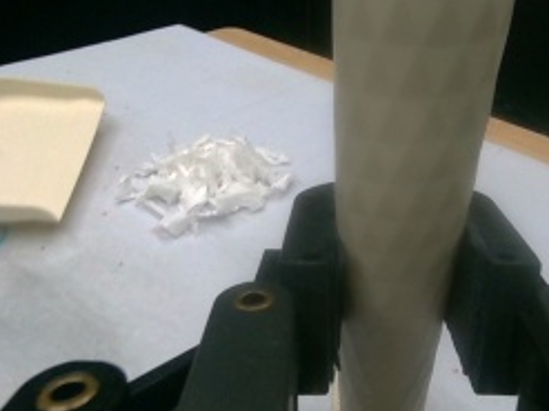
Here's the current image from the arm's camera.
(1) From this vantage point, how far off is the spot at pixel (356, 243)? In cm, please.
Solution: 8.3 centimeters or so.
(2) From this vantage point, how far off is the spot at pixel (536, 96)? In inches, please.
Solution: 65.4 inches from the camera.
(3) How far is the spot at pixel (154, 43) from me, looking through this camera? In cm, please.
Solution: Close to 68.0 centimeters.
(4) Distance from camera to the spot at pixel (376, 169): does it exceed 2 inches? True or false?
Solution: True
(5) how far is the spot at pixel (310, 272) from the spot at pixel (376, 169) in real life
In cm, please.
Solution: I'd say 1.9 centimeters.
